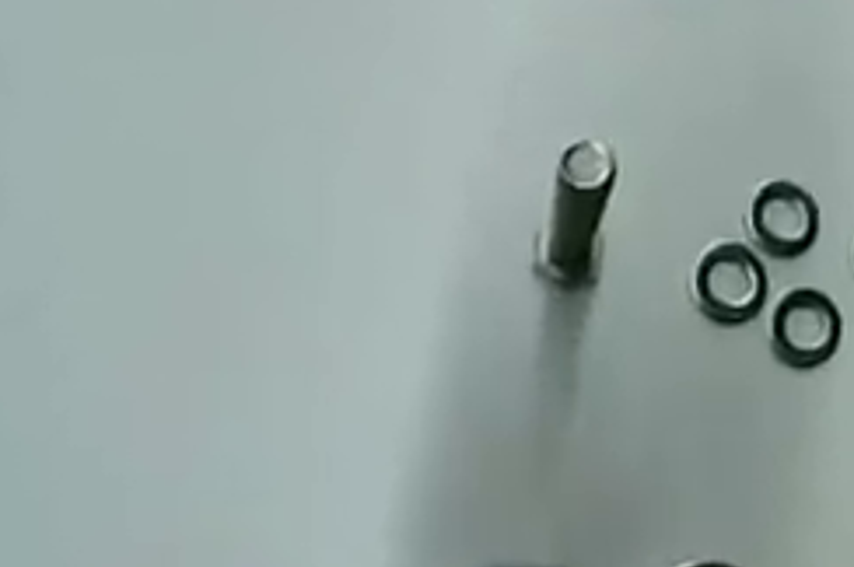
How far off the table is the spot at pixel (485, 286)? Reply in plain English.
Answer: It's 0 mm up.
